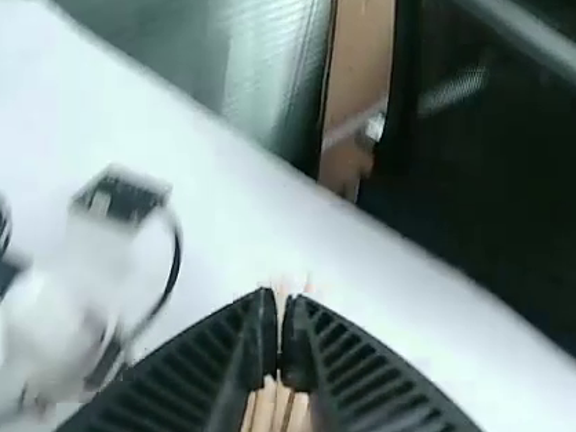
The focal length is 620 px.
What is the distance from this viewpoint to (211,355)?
11.3 cm

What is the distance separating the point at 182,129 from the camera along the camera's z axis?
0.550m

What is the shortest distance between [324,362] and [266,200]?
0.410 m

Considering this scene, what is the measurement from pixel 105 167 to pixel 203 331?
0.415 meters

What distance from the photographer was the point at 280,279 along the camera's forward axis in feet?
1.529

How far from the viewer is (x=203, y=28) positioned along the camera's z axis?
2.944ft

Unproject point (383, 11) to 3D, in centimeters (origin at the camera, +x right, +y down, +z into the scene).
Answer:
(15.6, -33.3, 101.3)

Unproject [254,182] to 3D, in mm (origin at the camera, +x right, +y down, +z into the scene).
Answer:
(-29, -28, 529)

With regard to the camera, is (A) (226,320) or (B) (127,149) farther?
(B) (127,149)

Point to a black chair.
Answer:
(521, 149)

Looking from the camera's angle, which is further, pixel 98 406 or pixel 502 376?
pixel 502 376

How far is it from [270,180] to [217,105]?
51.9cm

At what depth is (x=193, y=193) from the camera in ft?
1.670

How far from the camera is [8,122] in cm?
52.2

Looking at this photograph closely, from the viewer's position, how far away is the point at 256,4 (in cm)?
94.7

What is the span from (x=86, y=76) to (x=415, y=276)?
13.62 inches

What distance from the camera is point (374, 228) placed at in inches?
20.28

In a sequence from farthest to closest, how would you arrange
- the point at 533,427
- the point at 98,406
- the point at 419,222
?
the point at 419,222
the point at 533,427
the point at 98,406
